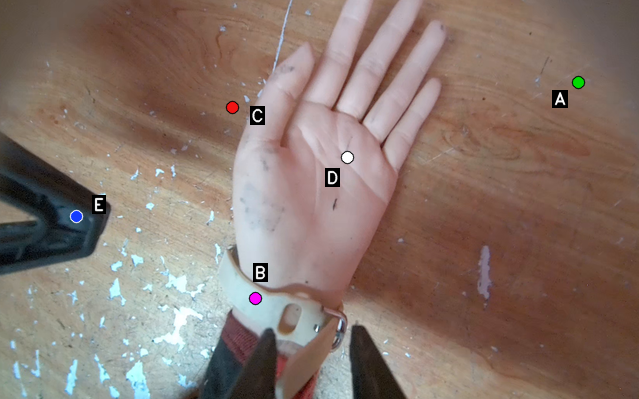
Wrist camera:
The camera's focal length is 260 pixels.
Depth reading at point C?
around 180 mm

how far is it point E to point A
around 259 mm

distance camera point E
around 80 mm

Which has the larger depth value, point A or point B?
point A

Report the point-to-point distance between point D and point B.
around 81 mm

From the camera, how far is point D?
around 142 mm

